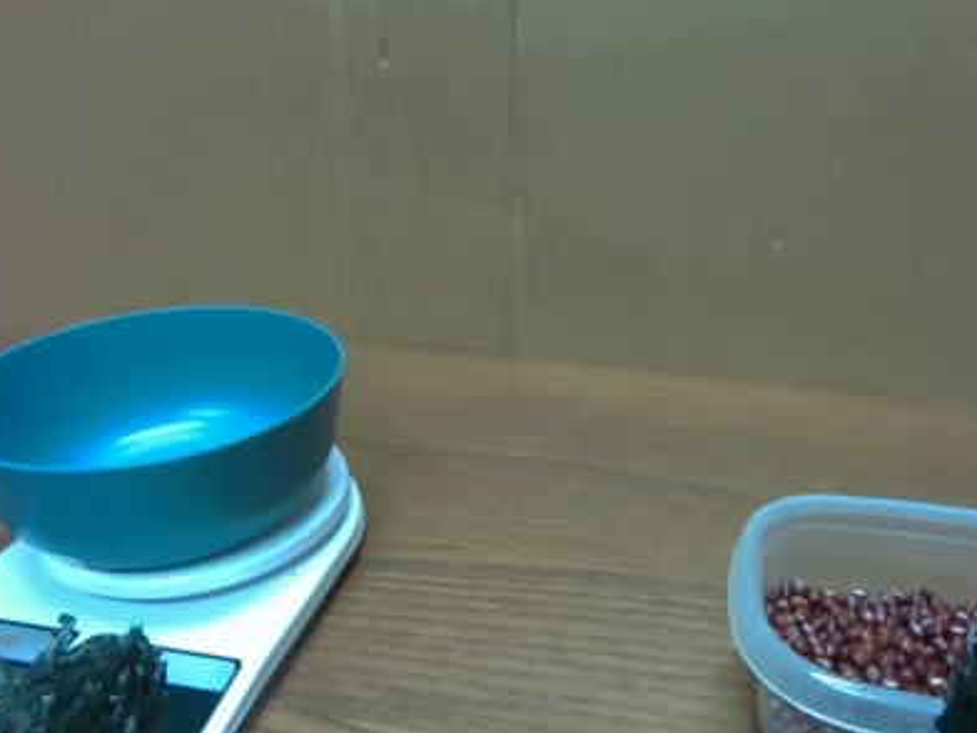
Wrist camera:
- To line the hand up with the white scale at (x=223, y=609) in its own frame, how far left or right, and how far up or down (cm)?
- 14cm left, 16cm down
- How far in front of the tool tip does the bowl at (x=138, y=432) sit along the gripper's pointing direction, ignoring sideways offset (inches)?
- approx. 12in
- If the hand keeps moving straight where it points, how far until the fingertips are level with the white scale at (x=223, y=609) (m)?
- approx. 0.20m
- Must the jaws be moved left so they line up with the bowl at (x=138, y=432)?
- yep
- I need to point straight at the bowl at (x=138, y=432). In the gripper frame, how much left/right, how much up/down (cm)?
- 22cm left, 13cm down
